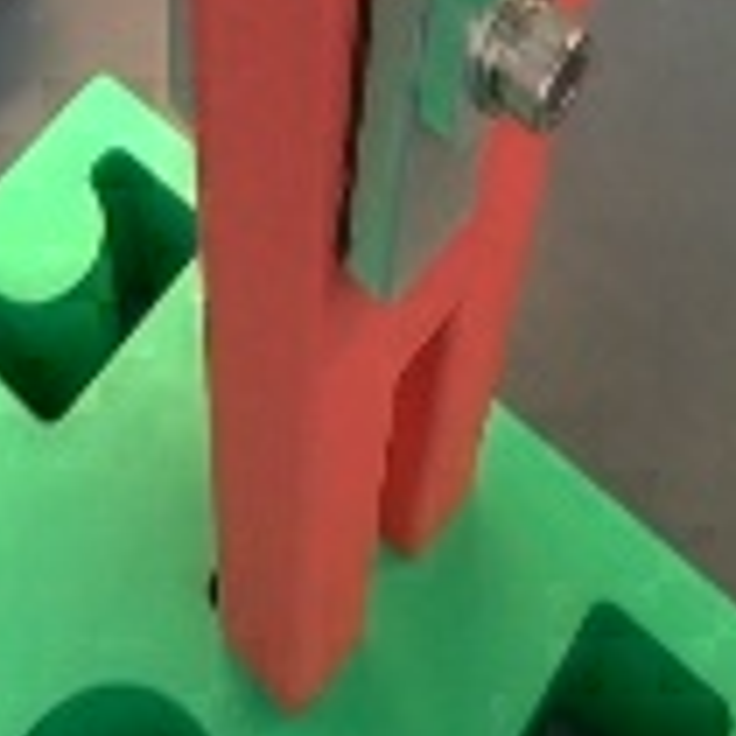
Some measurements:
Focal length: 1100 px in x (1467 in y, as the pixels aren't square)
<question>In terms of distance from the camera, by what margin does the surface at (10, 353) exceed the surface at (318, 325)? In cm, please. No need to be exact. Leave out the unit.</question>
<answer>14</answer>
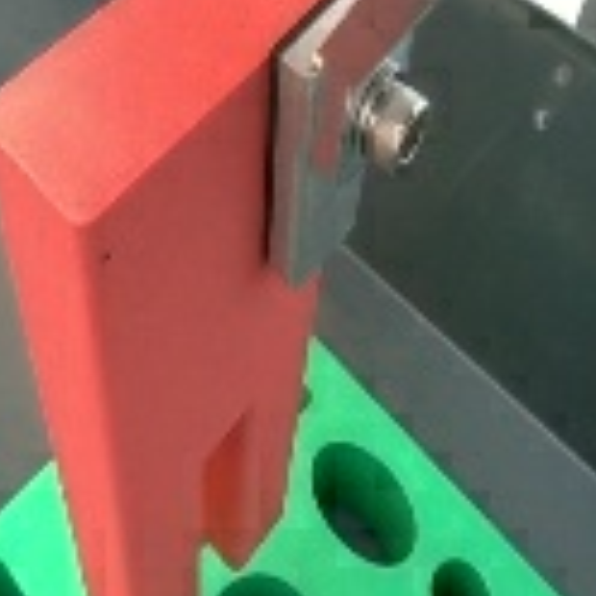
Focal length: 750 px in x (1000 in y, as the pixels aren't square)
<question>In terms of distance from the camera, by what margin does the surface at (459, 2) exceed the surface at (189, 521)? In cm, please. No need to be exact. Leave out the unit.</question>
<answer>23</answer>
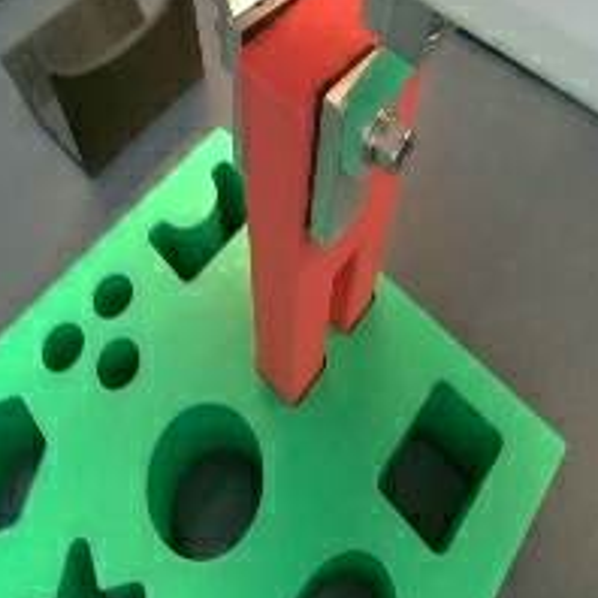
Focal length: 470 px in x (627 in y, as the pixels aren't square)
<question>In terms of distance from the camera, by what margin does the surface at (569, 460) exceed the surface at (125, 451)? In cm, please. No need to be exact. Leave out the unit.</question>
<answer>5</answer>
